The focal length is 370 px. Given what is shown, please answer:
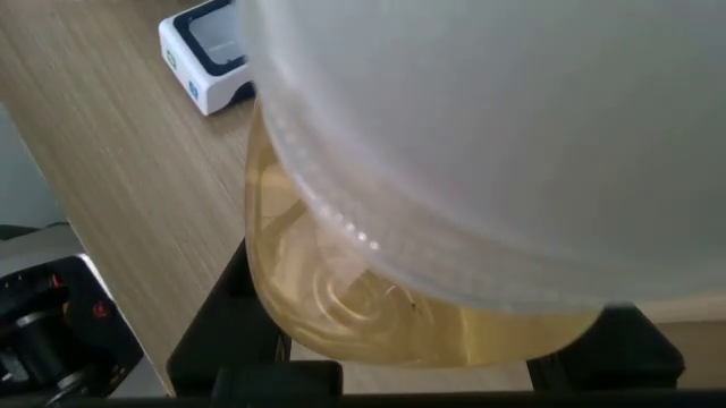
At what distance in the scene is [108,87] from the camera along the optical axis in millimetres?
381

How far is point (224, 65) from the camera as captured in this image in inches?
14.92

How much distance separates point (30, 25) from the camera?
1.241 ft

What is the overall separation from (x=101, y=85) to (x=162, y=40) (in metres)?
0.08

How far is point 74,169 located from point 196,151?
108 millimetres

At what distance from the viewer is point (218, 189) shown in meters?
0.38

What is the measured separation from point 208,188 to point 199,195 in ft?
0.04

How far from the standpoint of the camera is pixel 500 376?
0.37m

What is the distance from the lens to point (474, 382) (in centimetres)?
37.5

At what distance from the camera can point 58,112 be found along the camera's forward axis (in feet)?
1.18

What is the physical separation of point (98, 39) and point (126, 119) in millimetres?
103

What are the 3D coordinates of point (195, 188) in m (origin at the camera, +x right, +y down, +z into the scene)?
(-0.169, -0.013, 0.375)

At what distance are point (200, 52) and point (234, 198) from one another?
149mm

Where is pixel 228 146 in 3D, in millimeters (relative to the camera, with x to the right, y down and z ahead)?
(-145, -59, 401)

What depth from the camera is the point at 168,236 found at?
352 millimetres

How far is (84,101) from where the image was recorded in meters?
0.37

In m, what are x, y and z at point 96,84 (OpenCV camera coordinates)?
(-0.273, -0.121, 0.379)

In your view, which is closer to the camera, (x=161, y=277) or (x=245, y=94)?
(x=161, y=277)

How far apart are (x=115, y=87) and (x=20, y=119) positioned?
84 millimetres
